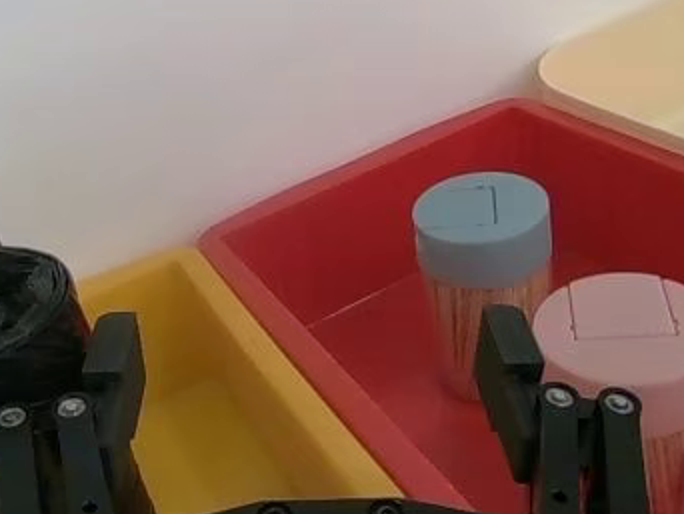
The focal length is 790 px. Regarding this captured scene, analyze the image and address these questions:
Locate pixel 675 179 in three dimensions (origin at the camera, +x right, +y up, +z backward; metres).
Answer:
(0.134, 0.031, -0.326)

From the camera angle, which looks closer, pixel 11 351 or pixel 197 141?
pixel 11 351

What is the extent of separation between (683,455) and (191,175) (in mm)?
216

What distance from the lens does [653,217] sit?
0.345m

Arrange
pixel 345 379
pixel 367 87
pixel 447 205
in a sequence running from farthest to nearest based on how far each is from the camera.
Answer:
pixel 367 87
pixel 447 205
pixel 345 379

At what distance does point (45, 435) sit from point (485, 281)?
0.184m

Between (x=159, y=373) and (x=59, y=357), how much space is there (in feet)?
0.653

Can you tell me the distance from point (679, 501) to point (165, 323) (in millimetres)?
211

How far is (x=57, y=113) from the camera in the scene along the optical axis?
0.295m

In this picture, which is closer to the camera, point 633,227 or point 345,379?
point 345,379

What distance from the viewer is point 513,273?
290 millimetres

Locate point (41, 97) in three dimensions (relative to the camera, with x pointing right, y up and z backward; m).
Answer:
(-0.114, 0.060, -0.289)

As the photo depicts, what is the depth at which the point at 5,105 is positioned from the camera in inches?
11.13

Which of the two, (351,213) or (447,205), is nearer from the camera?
(447,205)

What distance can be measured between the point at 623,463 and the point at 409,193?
256mm

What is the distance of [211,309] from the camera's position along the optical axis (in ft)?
1.009

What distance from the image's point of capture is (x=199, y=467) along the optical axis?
325 mm

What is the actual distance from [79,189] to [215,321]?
7.6cm

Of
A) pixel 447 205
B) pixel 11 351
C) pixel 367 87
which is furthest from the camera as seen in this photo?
pixel 367 87

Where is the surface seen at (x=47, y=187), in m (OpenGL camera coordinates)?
(-0.115, 0.027, -0.300)

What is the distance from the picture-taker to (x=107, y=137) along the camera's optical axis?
309 millimetres

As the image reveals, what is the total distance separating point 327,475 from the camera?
239 mm

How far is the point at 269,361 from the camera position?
0.271m
